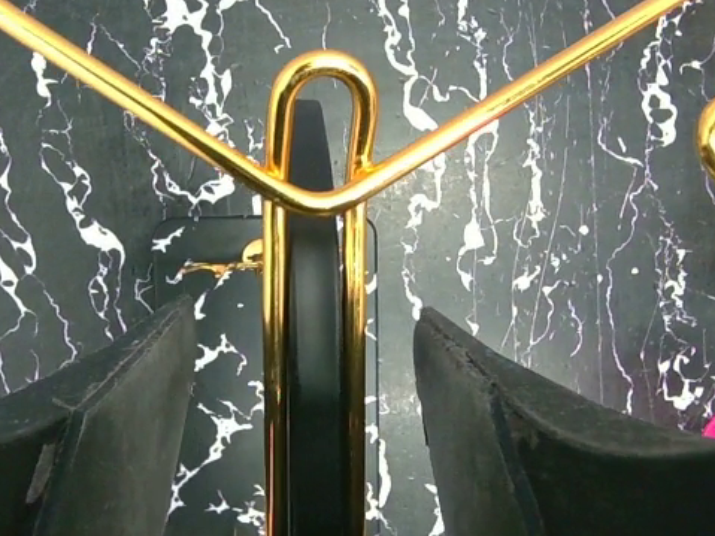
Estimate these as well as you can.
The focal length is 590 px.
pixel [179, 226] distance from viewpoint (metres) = 0.362
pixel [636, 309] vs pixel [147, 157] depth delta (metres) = 0.073
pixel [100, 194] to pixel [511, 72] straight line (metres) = 0.281
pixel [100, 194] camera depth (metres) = 0.355
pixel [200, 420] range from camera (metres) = 0.363
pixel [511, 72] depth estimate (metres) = 0.396
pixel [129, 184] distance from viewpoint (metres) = 0.358
